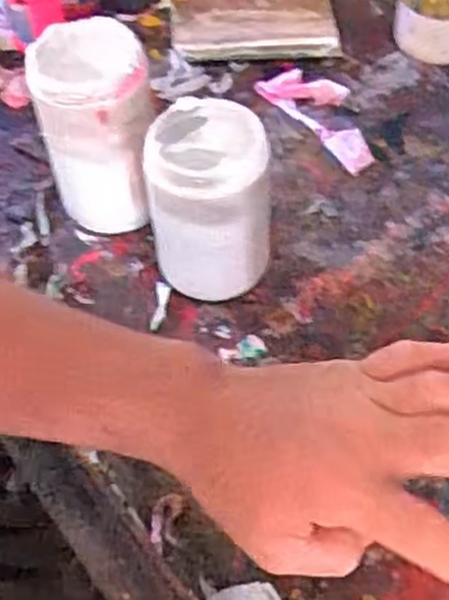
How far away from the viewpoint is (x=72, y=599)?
1.746ft

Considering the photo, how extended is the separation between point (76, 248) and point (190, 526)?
0.273 metres

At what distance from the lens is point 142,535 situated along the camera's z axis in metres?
0.551

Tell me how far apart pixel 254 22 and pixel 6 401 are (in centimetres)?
63.5

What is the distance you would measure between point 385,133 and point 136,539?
47.0 cm

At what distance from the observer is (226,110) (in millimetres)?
606

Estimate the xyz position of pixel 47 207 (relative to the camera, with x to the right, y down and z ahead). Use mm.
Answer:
(-165, -89, 749)

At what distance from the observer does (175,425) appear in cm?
38.8

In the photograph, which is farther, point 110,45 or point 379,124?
point 379,124

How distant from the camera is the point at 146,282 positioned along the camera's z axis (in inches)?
27.40

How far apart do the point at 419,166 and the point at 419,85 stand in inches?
5.09

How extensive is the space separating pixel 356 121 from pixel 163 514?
44.3cm

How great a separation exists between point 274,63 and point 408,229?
27.6 centimetres

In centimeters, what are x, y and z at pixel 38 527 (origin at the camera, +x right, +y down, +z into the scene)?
(-12.2, 14.9, 54.7)

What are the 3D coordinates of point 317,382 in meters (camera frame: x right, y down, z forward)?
(0.047, 0.040, 0.396)

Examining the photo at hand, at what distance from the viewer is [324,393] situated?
387mm

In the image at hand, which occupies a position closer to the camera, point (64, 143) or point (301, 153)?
point (64, 143)

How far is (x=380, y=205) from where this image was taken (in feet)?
2.394

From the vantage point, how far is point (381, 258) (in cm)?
69.6

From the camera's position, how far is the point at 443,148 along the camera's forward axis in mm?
784
